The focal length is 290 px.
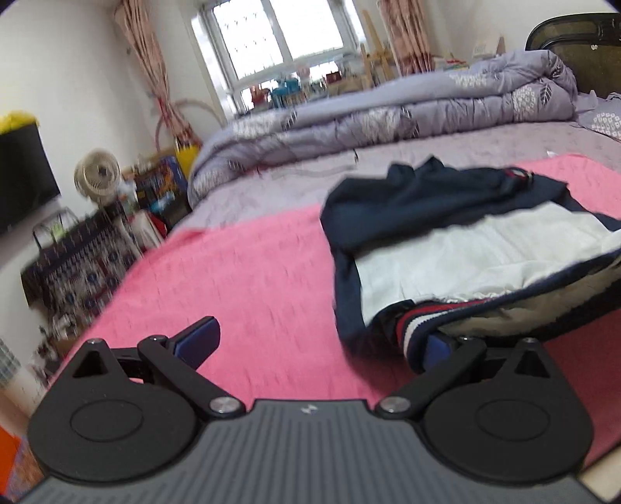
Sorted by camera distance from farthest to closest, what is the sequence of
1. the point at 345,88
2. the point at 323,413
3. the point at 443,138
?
1. the point at 345,88
2. the point at 443,138
3. the point at 323,413

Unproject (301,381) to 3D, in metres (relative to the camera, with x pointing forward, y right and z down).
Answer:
(0.250, -0.010, 0.121)

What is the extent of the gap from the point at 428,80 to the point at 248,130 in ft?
2.471

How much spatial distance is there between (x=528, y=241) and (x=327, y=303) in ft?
0.890

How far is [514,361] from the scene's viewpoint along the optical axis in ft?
0.219

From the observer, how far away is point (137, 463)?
36 millimetres

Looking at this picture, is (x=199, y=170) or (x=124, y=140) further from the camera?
(x=124, y=140)

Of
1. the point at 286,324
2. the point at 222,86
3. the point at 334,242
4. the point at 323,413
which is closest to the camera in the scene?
the point at 323,413

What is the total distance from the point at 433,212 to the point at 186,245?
0.548m

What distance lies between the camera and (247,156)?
3.688 feet

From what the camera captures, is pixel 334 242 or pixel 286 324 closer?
pixel 286 324

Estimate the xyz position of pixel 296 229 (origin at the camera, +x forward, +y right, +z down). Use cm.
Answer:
(56.2, -3.1, -4.1)

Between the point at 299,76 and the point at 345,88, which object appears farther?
the point at 299,76

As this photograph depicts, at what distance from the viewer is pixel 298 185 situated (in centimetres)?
85.9

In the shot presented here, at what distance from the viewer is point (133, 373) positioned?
0.079 metres

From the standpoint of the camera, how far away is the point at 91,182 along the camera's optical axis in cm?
115.4

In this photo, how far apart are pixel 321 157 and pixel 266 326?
34.24 inches

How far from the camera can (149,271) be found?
0.574 meters

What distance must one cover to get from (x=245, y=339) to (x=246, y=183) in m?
0.845

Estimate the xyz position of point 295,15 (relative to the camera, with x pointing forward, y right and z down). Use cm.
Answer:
(240.4, -18.5, -257.0)

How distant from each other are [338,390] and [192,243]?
55.2 centimetres

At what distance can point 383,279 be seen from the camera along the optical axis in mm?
343

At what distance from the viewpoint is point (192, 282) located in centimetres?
50.2
